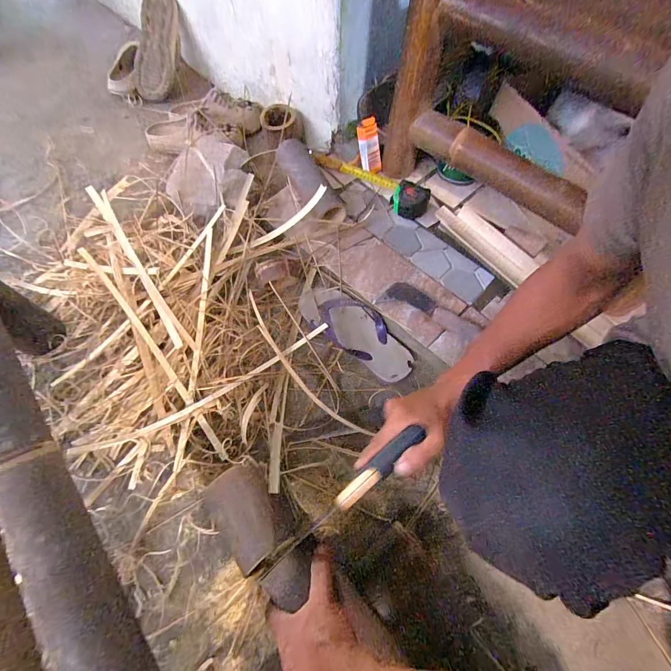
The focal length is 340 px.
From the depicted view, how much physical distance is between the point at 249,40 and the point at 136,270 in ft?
2.063

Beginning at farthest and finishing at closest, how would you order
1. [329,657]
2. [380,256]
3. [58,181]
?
[58,181], [380,256], [329,657]

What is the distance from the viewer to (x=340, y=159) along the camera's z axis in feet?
2.630

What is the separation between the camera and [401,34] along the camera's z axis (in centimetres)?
69.9

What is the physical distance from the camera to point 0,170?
0.832 meters

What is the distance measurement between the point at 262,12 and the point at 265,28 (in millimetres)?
44

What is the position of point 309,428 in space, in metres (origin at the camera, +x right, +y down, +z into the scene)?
(-0.044, 0.161, 0.582)

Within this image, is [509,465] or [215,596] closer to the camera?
[509,465]

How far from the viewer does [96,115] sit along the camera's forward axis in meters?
0.935

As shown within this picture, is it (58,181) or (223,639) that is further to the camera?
(58,181)

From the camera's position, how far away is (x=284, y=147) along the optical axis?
769 mm

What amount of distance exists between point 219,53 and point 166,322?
2.300ft

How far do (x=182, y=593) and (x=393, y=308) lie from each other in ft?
1.855

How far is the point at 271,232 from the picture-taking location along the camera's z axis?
0.700 meters

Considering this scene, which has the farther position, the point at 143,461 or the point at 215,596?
the point at 143,461

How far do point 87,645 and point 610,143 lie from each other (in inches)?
43.37

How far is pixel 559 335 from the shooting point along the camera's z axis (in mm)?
425

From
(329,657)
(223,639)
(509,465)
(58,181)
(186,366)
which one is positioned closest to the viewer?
(329,657)

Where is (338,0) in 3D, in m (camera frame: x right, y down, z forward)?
(0.004, -0.567, 0.571)

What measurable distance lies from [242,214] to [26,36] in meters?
1.080

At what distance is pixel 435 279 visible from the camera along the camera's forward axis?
27.25 inches

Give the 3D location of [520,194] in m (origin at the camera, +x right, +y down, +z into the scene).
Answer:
(0.350, -0.267, 0.638)

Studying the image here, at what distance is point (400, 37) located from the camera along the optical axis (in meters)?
0.703
